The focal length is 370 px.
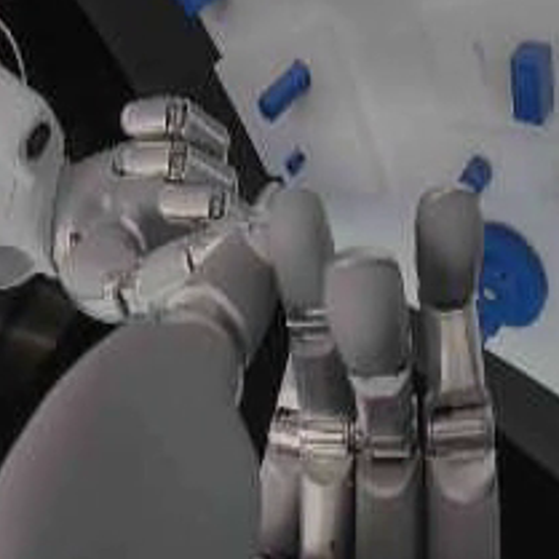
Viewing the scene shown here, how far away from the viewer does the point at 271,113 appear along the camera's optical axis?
22.2cm

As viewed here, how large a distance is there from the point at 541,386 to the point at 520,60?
0.193 meters

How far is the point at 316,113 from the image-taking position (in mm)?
260

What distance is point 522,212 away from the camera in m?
0.172

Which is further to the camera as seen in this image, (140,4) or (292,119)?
(140,4)

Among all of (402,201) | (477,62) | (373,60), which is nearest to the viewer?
(477,62)

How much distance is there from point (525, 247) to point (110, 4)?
19.96 inches

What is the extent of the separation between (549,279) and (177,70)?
0.414m

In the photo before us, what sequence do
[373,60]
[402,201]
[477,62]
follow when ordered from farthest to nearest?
1. [402,201]
2. [373,60]
3. [477,62]

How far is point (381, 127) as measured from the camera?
0.738 ft

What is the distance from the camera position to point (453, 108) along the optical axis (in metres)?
0.174

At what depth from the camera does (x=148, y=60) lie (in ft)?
1.486

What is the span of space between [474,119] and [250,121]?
213 mm

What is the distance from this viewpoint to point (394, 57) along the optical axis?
18.4 centimetres

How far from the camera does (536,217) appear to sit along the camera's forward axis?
0.544 feet

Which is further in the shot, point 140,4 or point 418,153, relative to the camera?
point 140,4

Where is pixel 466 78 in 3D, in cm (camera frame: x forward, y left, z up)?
(15.7, -9.1, 8.0)

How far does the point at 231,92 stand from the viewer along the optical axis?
32.5 cm

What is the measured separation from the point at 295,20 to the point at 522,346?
229mm

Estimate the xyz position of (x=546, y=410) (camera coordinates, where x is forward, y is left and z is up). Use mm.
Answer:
(228, -206, -70)

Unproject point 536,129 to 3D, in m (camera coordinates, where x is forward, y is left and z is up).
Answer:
(0.142, -0.118, 0.059)

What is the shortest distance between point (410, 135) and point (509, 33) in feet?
0.285

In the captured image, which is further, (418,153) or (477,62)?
(418,153)
